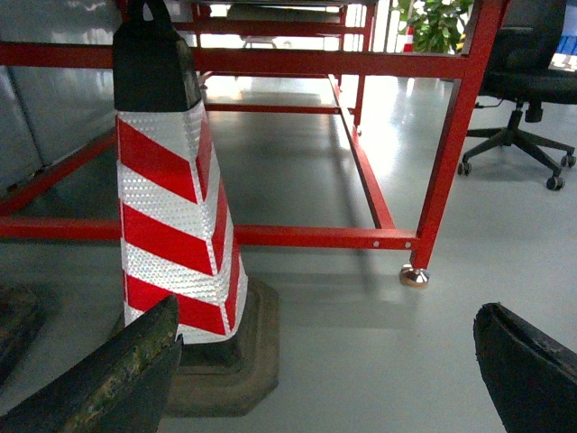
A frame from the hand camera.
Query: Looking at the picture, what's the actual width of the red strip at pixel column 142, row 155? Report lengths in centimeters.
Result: Probably around 5.3 cm.
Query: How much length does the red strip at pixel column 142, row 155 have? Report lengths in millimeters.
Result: I'd put the red strip at pixel column 142, row 155 at 119 mm.
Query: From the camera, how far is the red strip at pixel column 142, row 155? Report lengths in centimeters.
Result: It's roughly 52.1 cm from the lens.
